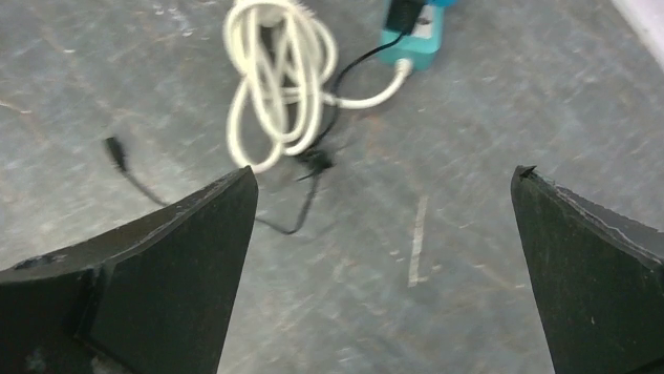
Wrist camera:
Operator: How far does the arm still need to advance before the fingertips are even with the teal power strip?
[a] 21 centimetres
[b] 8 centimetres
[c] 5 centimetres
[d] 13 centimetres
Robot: [a] 21 centimetres
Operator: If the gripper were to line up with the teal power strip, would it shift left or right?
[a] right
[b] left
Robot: [a] right
